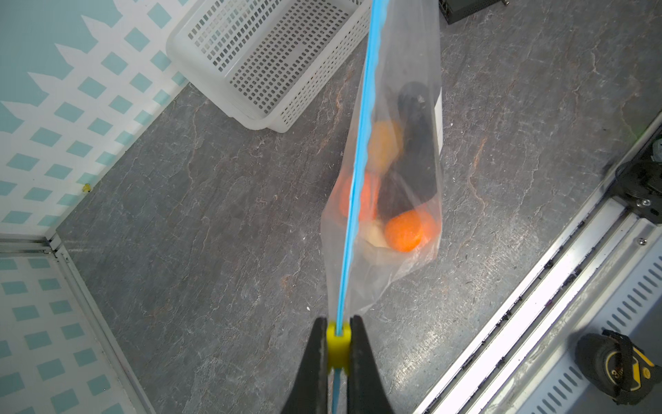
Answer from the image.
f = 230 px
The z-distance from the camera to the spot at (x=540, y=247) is 34.2 centimeters.
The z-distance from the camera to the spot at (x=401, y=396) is 33.8 centimeters.
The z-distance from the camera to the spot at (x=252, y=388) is 37.4 centimeters.
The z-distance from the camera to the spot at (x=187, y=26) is 40.6 centimeters.
